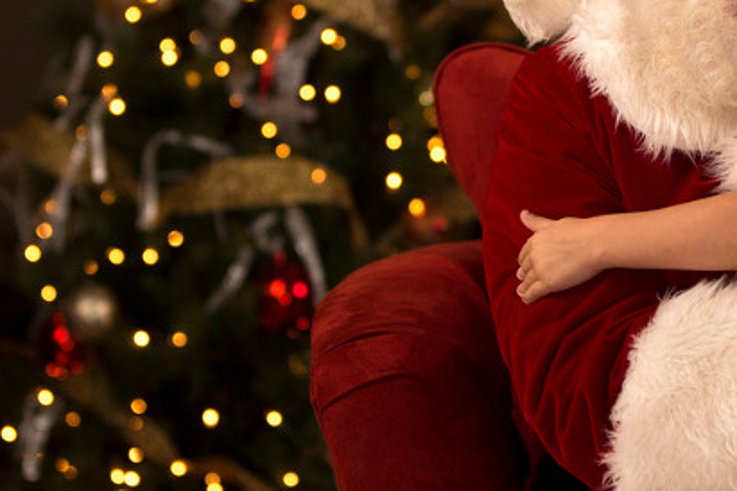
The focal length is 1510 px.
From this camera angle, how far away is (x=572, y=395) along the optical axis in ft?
5.48

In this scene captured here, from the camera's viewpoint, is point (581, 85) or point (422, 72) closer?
point (581, 85)

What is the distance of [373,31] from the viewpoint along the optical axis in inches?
132

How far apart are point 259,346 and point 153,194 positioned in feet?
1.34

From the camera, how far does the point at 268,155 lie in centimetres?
335

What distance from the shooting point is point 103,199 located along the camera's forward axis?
137 inches

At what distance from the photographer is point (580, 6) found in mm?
1992

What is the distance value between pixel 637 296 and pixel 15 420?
2.19m

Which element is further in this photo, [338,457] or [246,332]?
[246,332]

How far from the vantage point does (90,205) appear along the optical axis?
11.4 feet

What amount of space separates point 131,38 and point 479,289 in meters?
1.64

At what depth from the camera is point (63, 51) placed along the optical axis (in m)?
3.72

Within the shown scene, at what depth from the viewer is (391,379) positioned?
1.76m

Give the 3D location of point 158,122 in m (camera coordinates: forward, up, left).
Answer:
(3.47, 0.28, 0.47)

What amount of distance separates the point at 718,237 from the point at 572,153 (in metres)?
0.32

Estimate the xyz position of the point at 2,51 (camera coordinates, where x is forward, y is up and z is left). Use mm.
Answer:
(4287, 540, 1004)

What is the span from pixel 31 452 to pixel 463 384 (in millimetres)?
1943

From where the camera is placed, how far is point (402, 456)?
1751 mm

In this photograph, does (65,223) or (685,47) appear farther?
(65,223)

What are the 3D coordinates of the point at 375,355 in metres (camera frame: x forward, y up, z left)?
(1.77, -0.13, -0.01)

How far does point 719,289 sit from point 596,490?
0.28 metres
